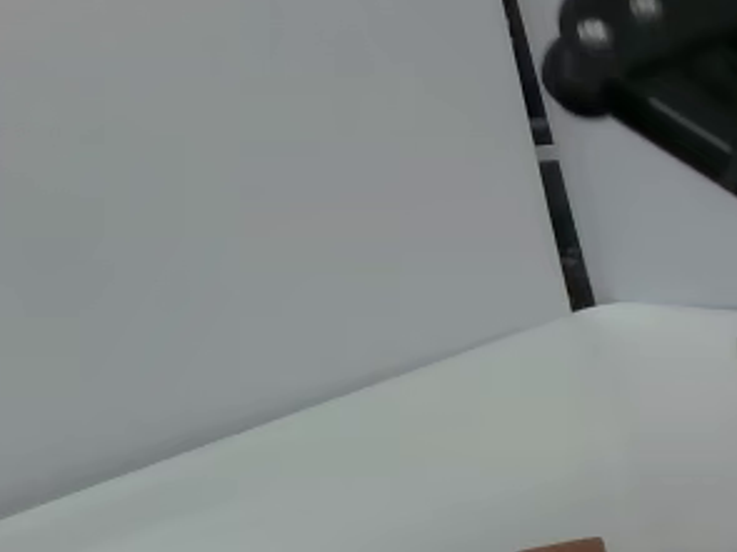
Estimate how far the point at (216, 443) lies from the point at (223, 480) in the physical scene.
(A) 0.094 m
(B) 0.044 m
(A)
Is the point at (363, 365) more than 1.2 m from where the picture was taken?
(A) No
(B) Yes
(A)
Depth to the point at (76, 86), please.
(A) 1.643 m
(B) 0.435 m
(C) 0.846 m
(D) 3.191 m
(C)
